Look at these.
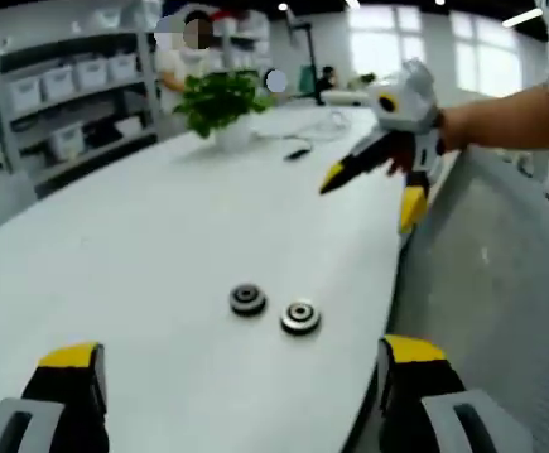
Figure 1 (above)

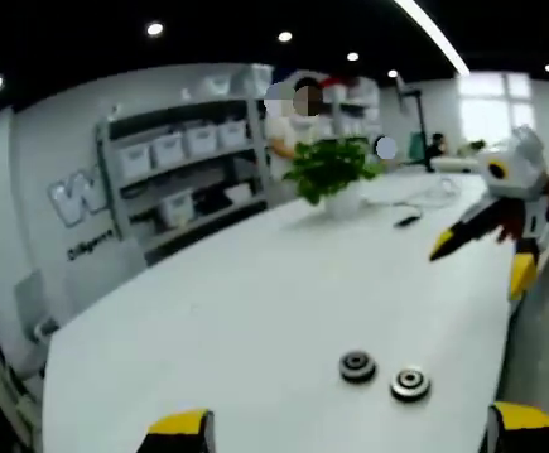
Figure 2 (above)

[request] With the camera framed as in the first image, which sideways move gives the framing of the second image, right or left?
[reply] Left
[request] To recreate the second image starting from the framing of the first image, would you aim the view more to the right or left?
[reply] Left
